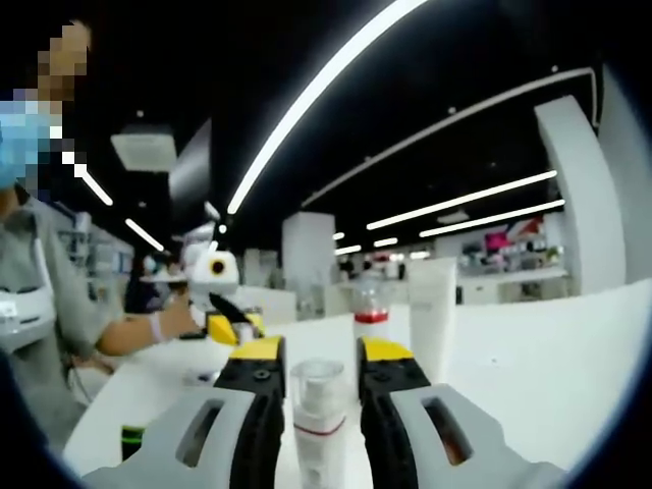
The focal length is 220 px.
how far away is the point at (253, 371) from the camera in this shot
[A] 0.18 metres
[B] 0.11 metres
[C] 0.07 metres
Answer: [C]
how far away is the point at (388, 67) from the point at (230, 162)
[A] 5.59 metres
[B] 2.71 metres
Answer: [B]
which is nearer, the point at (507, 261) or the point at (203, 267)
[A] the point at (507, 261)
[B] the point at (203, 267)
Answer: [B]
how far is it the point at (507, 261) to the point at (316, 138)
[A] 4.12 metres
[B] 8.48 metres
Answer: [A]
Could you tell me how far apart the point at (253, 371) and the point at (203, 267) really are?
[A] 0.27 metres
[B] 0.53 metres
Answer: [A]
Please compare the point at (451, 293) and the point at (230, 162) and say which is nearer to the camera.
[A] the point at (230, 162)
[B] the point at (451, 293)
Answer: [B]
